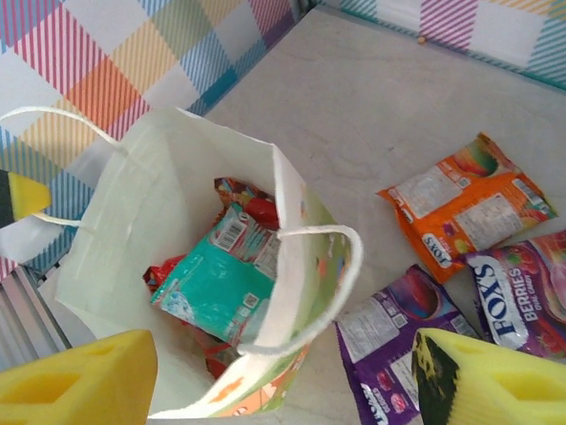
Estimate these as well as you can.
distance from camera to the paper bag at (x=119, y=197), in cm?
About 32.4 cm

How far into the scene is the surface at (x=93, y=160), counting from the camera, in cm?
About 62.9 cm

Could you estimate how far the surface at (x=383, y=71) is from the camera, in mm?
About 602 mm

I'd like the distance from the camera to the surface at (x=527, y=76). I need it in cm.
About 54.3 cm

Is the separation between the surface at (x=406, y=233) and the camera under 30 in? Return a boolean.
True

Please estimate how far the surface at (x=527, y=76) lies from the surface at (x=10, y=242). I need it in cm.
About 84.2 cm

